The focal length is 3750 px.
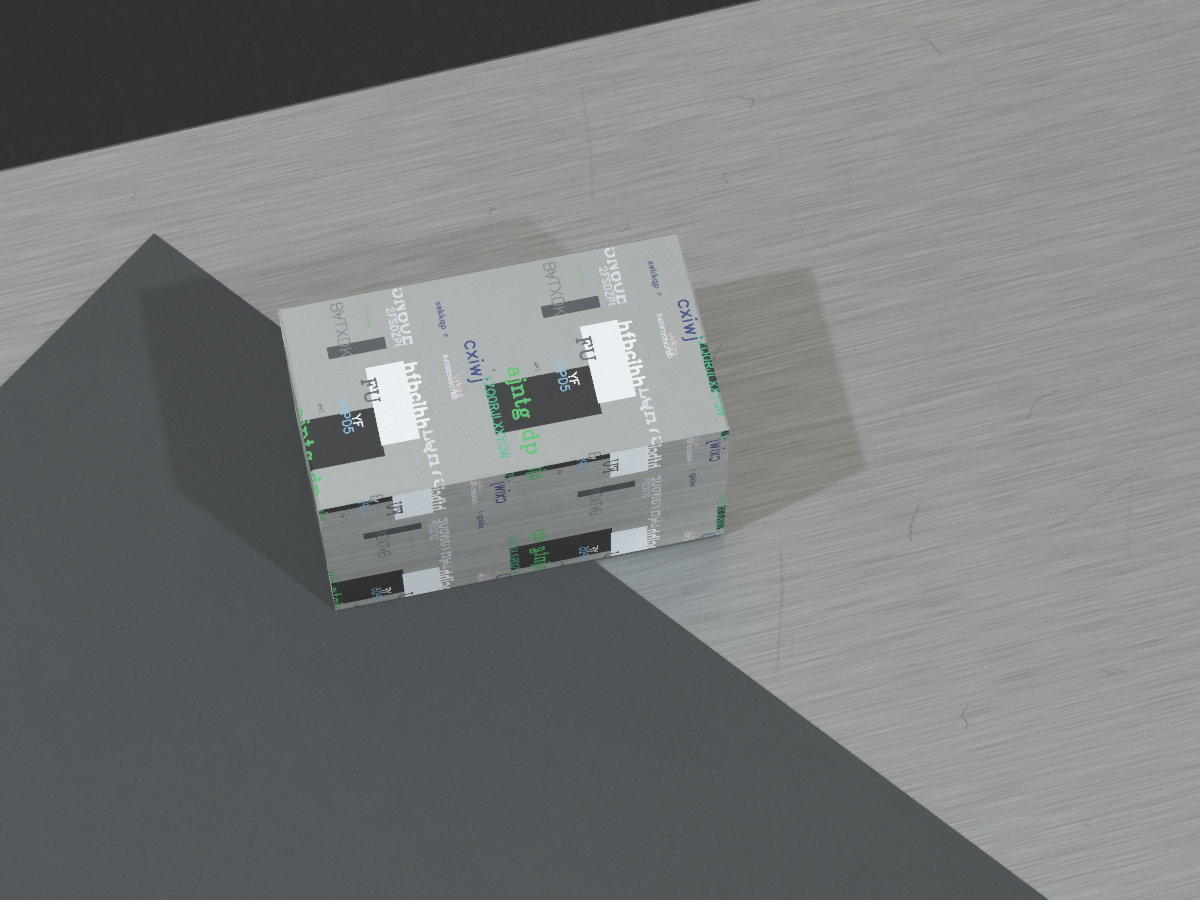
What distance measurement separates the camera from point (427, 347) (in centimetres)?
112.0

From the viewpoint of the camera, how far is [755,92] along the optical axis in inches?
49.08

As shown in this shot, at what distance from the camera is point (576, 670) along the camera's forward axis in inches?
45.41

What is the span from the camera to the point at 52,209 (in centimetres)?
122.8

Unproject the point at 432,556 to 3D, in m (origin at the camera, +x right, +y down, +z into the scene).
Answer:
(-0.051, 0.032, 1.142)

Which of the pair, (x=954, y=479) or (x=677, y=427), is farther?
(x=954, y=479)

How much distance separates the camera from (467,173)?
4.047 ft

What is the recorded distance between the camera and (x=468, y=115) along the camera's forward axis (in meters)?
1.243

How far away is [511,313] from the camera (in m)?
1.125

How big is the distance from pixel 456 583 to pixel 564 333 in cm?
9.3

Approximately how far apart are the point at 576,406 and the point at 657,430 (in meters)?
0.025

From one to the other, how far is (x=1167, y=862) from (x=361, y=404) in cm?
27.8

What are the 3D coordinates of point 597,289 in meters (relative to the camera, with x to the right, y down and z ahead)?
(-0.001, -0.048, 1.128)

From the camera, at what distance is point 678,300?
3.695 ft

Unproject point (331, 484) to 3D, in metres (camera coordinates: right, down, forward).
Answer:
(-0.079, 0.010, 1.100)

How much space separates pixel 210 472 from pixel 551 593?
4.56 inches

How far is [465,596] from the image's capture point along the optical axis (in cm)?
116.5

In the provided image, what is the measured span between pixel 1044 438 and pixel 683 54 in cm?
18.3

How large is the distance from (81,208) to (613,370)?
0.214 m
